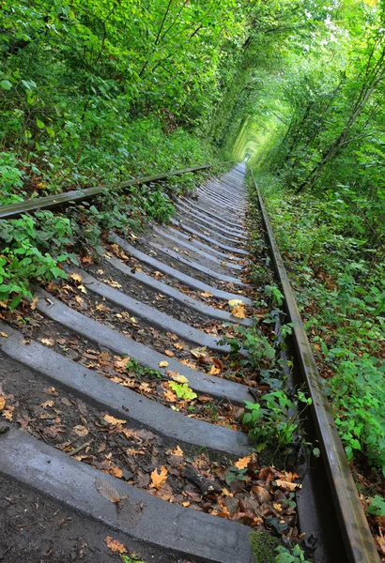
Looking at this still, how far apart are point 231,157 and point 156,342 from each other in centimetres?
3464

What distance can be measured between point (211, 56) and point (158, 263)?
352 inches

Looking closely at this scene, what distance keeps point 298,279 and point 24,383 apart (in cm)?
458

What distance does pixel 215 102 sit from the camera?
22.9 meters

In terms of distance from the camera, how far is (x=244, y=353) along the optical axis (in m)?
3.56

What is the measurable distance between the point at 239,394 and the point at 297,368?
1.78 feet

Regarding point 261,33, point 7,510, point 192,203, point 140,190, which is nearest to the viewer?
point 7,510

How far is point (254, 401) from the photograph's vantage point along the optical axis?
9.86ft

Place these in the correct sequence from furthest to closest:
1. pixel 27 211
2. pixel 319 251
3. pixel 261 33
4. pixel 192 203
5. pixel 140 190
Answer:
pixel 261 33
pixel 192 203
pixel 319 251
pixel 140 190
pixel 27 211

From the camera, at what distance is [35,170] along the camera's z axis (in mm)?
4773

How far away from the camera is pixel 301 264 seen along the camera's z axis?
22.8 ft

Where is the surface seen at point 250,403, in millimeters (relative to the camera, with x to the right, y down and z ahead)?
(392, 825, 2678)

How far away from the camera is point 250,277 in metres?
5.80

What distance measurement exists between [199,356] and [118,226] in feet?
7.03

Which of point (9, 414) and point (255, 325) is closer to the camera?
point (9, 414)

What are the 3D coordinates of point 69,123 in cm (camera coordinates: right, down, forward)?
(-162, -209, 522)

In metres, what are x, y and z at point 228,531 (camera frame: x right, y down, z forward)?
(0.18, 1.22, 1.92)

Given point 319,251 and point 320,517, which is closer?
point 320,517

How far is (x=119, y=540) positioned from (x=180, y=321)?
2247 mm

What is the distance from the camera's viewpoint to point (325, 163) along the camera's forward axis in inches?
527

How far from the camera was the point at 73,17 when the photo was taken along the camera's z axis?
556 cm

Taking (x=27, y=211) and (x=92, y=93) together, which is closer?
(x=27, y=211)

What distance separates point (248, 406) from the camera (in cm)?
261
